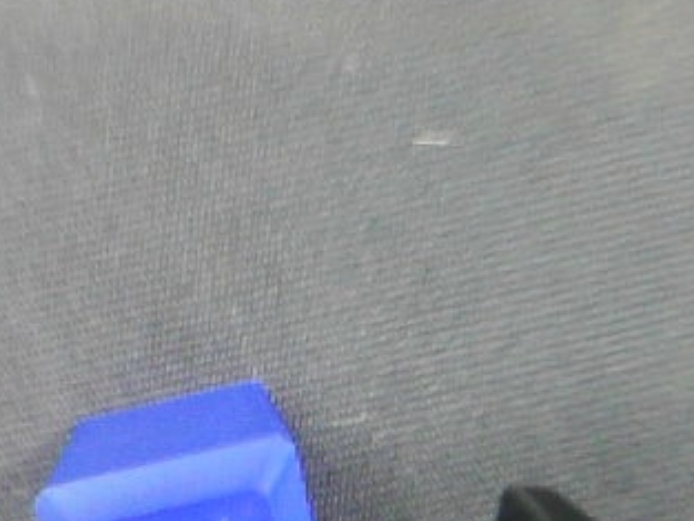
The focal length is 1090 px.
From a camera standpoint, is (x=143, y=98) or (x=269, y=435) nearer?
(x=269, y=435)

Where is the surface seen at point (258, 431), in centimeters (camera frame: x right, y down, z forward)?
(-1.6, 3.0, 19.3)

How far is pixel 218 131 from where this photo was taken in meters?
0.253

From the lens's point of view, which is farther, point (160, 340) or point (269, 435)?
point (160, 340)

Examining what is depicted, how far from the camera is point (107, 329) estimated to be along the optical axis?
249 mm

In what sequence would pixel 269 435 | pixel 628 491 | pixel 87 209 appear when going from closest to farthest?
pixel 269 435 < pixel 87 209 < pixel 628 491

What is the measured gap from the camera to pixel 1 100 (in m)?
0.244

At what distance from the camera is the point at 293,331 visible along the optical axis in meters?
0.256

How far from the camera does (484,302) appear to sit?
0.263m

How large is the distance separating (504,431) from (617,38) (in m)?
0.096

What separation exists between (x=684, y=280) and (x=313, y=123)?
95 mm

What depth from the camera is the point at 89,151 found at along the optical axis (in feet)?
0.813

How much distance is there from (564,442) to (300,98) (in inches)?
4.02

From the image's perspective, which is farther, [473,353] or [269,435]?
[473,353]

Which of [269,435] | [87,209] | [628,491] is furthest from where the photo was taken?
[628,491]

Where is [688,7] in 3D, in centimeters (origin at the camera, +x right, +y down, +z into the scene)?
(7.9, -5.9, 27.1)

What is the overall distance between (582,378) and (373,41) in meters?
0.093

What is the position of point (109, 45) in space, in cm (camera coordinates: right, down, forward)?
(-5.4, -4.9, 24.8)

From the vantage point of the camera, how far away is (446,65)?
261mm

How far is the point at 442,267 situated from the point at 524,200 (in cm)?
2.5

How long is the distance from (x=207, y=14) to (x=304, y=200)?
0.048 meters

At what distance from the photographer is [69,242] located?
0.247m

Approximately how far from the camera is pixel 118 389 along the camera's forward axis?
249 millimetres
